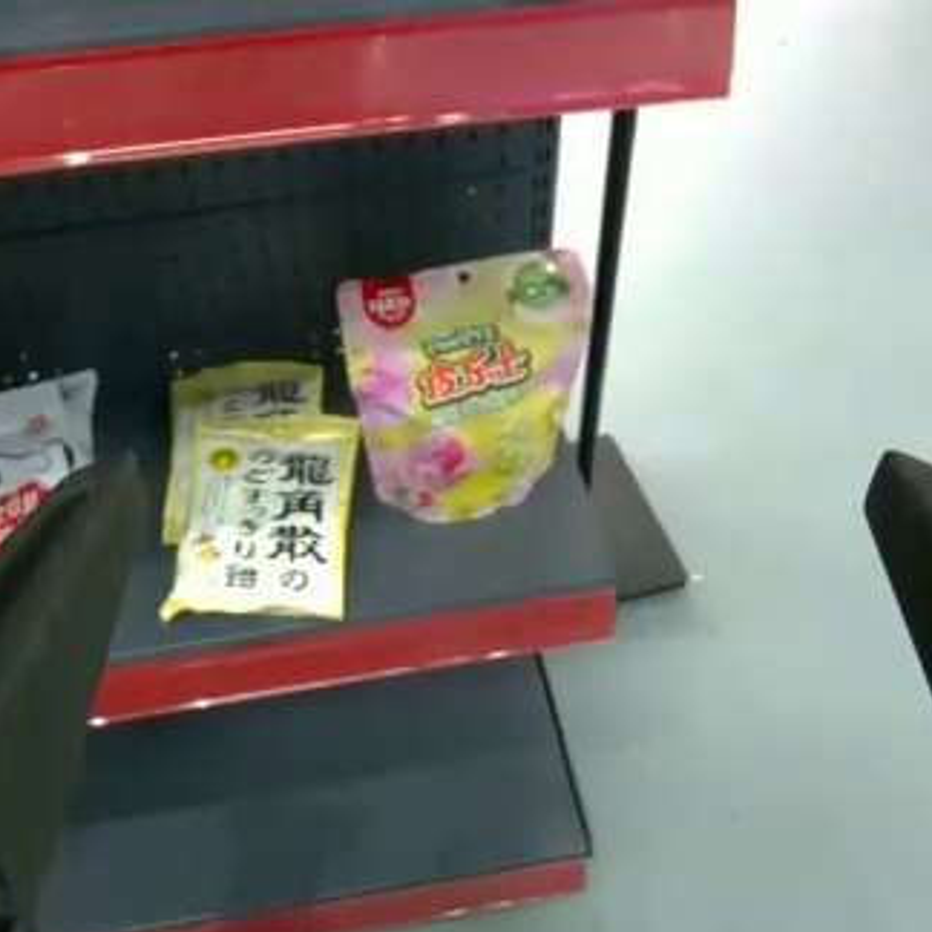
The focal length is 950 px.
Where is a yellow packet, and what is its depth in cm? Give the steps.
Pixel: (263, 556)
Edge pixels: (191, 513), (346, 527)
Span in the image = sqrt((346 - 191)^2 + (527 - 513)^2) = 156 px
Actual span: about 11.8 cm
Distance from the camera = focal length * actual span / span in the image = 950 * 11.8 / 156 = 71.9 cm
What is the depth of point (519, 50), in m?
0.377
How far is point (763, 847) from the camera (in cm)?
110.9
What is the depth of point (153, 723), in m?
1.082
